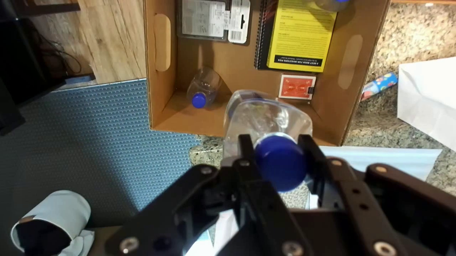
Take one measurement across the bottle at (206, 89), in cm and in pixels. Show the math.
Real span ≈ 6.6 cm
Opposite edges: (190, 82), (216, 94)
Span in pixels = √((216 − 190)² + (94 − 82)²) = 29 px
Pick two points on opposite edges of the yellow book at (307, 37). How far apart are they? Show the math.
Real span ≈ 14.1 cm
Opposite edges: (273, 31), (330, 41)
Span in pixels = √((330 − 273)² + (41 − 31)²) = 58 px
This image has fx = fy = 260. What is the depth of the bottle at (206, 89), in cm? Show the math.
Distance from the camera = focal length × real span / span in pixels = 260 × 6.6 / 29 = 59.2 cm
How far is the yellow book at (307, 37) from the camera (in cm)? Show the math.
Distance from the camera = focal length × real span / span in pixels = 260 × 14.1 / 58 = 63.2 cm
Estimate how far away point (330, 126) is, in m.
0.577
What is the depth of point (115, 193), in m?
2.014
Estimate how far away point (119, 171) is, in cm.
191.6
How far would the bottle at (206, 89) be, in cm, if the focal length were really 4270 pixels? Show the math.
Distance from the camera = focal length × real span / span in pixels = 4270 × 6.6 / 29 = 971.8 cm
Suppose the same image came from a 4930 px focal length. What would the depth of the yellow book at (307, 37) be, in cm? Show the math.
Distance from the camera = focal length × real span / span in pixels = 4930 × 14.1 / 58 = 1198.5 cm
